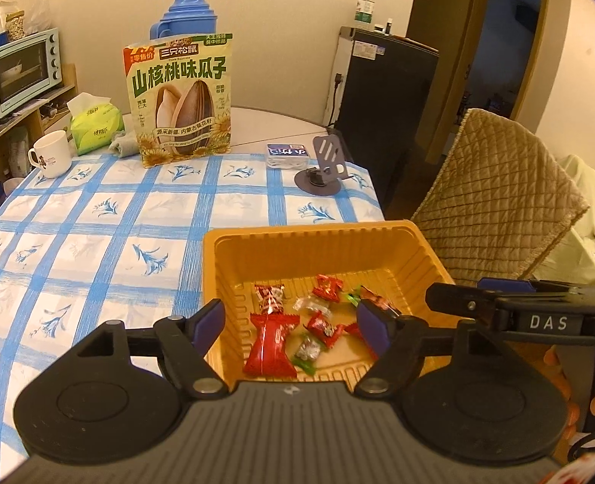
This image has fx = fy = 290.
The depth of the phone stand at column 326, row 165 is 47.9 cm.
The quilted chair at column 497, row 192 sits 58.7 cm from the camera.
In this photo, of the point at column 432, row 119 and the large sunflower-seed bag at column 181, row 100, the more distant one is the point at column 432, row 119.
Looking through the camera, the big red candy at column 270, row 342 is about 26.4 cm away.
